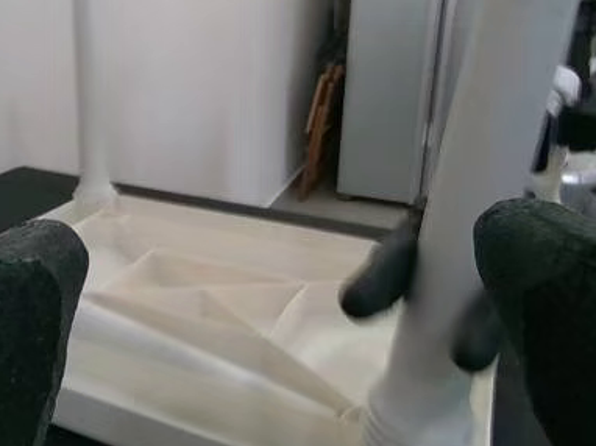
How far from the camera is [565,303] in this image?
0.080 m

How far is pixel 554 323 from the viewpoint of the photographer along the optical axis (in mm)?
81

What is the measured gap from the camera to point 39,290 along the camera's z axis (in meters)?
0.076

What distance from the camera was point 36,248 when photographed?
0.081 metres

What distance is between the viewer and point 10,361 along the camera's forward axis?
0.224ft

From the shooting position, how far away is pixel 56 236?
9.0 centimetres

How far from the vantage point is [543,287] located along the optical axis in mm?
84

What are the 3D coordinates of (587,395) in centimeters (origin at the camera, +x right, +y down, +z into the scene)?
(3.2, 1.9, 7.6)

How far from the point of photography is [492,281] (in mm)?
96

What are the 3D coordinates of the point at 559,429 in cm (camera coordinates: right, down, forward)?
(3.1, 2.4, 8.0)
